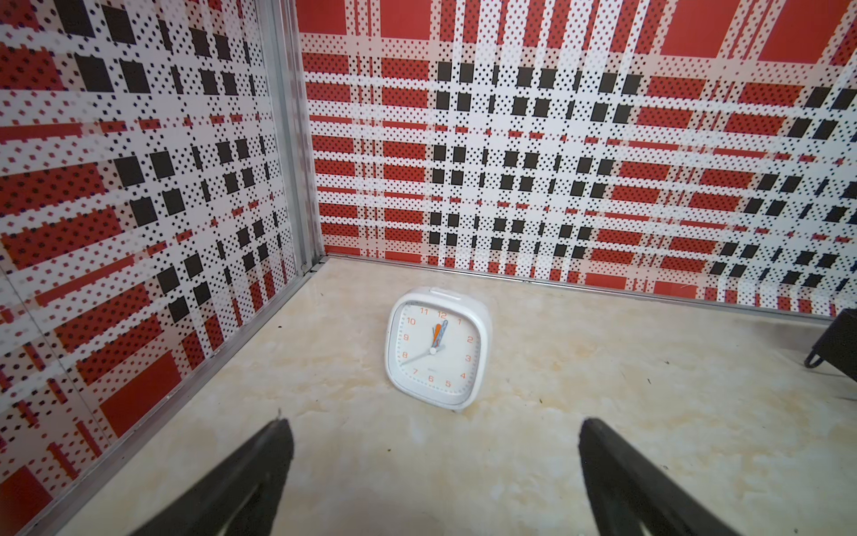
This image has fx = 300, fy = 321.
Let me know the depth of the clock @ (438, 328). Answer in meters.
0.259
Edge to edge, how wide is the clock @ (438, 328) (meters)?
0.091
